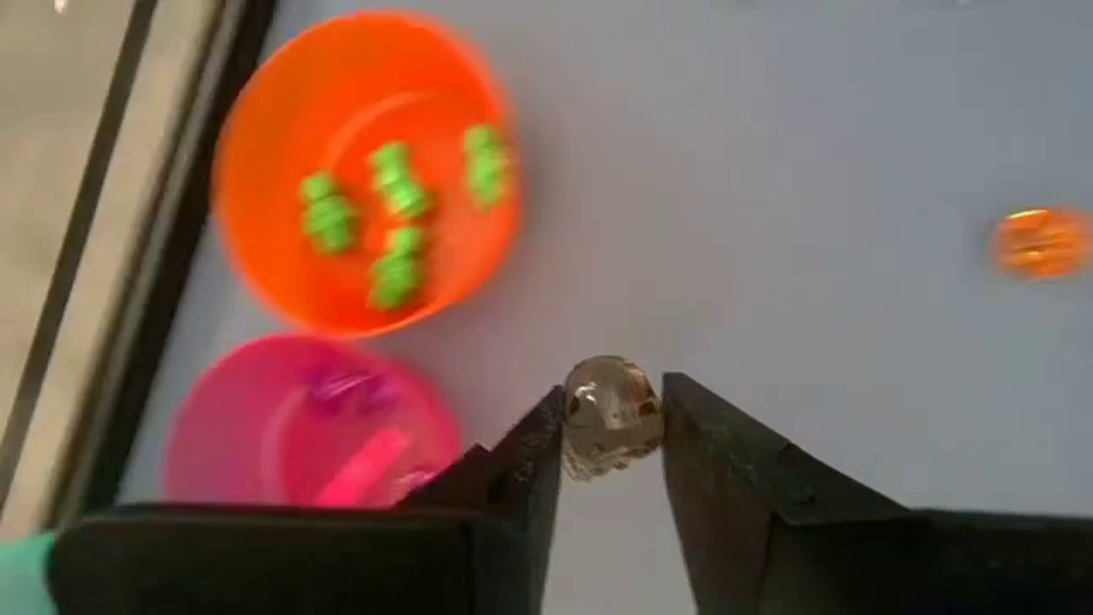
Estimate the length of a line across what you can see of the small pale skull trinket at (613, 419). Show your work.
True size ≈ 2.1 cm
Edges: (613, 356), (613, 470)
Apparent size = 470 - 356 = 114 px
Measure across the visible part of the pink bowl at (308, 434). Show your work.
True size ≈ 10.5 cm
Edges: (178, 416), (456, 426)
Apparent size = √((456 - 178)² + (426 - 416)²) = 278 px
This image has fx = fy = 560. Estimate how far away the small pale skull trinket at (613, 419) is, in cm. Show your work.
Distance from the camera = focal length · true size / apparent size = 560 · 2.1 / 114 = 10.3 cm
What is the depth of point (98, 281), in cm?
27.2
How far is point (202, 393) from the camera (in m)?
0.209
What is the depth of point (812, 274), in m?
0.200
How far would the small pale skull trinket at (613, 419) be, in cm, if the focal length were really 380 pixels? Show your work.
Distance from the camera = focal length · true size / apparent size = 380 · 2.1 / 114 = 7.0 cm
